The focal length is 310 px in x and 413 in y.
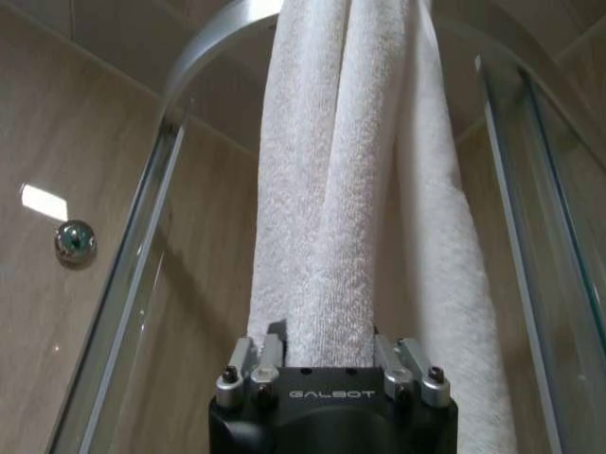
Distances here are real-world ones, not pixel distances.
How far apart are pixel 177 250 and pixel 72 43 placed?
1.951ft

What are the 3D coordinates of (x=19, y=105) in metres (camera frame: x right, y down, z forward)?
(-0.797, -0.264, 0.852)

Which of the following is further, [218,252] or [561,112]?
[218,252]

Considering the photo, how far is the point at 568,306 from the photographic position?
0.349 m

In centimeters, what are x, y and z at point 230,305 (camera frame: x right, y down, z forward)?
(-24.3, 17.3, 98.1)

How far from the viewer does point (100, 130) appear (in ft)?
3.071

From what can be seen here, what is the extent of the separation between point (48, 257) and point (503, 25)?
1.038 meters

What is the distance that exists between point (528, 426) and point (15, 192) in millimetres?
1288

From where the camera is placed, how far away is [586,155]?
551mm

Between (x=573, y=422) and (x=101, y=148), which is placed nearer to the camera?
(x=573, y=422)

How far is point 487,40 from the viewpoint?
445 millimetres

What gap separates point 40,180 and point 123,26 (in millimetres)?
404

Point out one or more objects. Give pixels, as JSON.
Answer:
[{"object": "towel", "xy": [327, 188]}]

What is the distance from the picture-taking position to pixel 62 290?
2.557ft

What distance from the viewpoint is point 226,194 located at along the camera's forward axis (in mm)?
1083

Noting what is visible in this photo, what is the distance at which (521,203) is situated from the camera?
38.6 cm

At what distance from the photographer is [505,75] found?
0.466m

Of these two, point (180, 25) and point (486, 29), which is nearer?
point (486, 29)
